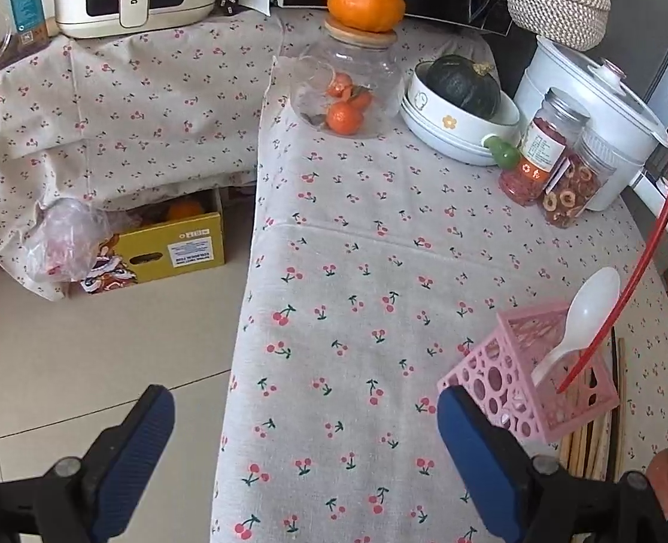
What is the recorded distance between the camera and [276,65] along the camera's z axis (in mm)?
436

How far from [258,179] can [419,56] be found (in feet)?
1.274

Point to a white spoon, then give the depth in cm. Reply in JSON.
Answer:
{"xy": [584, 316], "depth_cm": 17.5}

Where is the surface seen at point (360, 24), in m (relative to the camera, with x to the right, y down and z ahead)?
(0.033, -0.257, 0.319)

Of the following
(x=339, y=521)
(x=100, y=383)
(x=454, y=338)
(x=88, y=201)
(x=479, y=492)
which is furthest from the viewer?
(x=100, y=383)

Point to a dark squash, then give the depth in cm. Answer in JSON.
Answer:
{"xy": [458, 95], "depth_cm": 38.4}

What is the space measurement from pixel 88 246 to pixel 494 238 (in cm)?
49.6

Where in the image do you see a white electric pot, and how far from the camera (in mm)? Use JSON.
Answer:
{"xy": [596, 113], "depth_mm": 329}

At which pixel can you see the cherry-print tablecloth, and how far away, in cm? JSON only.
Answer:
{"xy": [351, 334], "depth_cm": 27.3}

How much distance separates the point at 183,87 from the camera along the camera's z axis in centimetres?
42.4

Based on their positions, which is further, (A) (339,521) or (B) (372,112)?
(B) (372,112)

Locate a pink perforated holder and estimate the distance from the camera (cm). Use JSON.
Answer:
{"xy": [525, 385], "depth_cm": 16.4}

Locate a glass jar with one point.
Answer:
[351, 89]

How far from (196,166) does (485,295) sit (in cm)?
42.9

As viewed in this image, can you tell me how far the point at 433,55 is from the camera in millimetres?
569

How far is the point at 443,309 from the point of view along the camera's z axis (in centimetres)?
30.1

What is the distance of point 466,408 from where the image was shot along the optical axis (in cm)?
9.7

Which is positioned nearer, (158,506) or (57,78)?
(57,78)

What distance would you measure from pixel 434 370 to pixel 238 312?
0.417 metres

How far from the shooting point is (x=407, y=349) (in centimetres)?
27.5

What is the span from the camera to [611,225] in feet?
1.486

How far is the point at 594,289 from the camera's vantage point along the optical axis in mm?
175

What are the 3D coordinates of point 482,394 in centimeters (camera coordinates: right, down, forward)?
(9.3, 7.4, 20.6)
